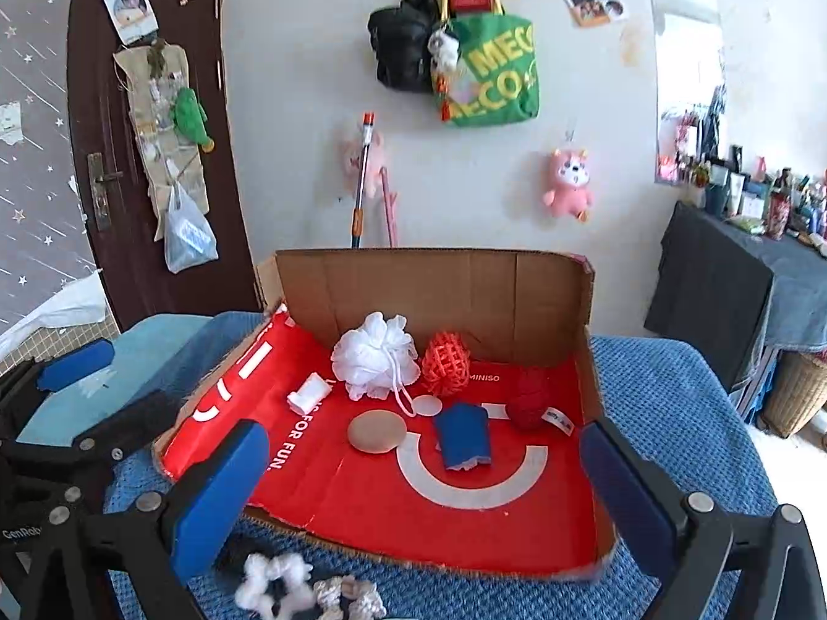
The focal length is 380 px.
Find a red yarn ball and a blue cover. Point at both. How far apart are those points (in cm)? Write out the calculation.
Red yarn ball: at (531, 397), depth ≈ 34.3 cm
Blue cover: at (670, 410), depth ≈ 33.6 cm
Offset across the image ≈ 16.6 cm
Depth offset = 34.3 - 33.6 = 0.7 cm
Distance = √(offset across the image² + depth offset²) = √(16.6² + 0.7²) = 16.6 cm
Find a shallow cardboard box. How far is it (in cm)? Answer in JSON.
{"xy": [583, 317], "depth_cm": 36.1}
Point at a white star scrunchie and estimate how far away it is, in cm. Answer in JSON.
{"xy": [274, 583], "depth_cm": 21.2}
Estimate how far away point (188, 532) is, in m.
0.058
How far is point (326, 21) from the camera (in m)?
1.111
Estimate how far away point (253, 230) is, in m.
1.650
